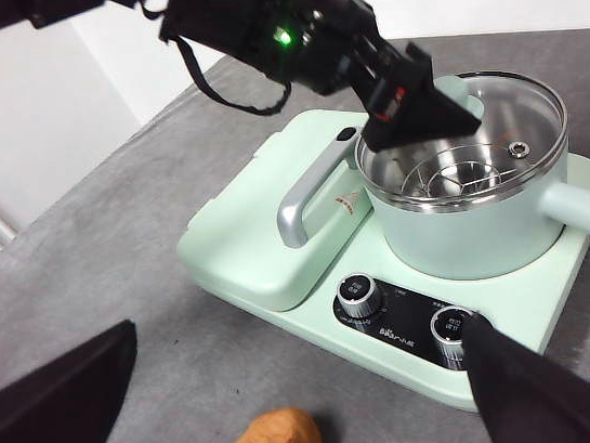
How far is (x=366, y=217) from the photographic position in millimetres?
481

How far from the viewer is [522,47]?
687 millimetres

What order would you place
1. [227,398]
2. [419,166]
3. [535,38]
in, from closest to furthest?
[419,166], [227,398], [535,38]

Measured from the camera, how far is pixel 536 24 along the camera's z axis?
69.7 centimetres

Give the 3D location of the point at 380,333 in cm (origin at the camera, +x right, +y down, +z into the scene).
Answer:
(6.7, 8.8, 38.6)

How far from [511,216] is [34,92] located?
4.390 feet

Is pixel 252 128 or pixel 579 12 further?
pixel 252 128

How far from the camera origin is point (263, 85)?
0.922 meters

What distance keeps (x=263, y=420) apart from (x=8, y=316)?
1.606 feet

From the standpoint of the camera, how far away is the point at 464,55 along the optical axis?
728 millimetres

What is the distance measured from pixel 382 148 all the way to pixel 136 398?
0.360m

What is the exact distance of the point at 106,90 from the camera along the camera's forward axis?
4.792ft

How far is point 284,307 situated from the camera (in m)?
0.434

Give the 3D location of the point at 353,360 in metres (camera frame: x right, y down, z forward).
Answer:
(0.048, 0.113, 0.399)

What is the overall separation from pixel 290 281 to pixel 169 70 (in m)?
1.011

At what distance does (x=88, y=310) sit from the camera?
0.639m

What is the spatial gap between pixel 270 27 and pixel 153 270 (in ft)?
1.409

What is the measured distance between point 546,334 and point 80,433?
32.8 cm

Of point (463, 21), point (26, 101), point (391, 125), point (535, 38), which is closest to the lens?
point (391, 125)

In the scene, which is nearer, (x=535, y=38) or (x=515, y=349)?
(x=515, y=349)

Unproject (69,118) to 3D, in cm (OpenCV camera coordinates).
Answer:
(-64.3, -29.4, 140.4)

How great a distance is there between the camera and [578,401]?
0.266 ft

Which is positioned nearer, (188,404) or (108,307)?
(188,404)
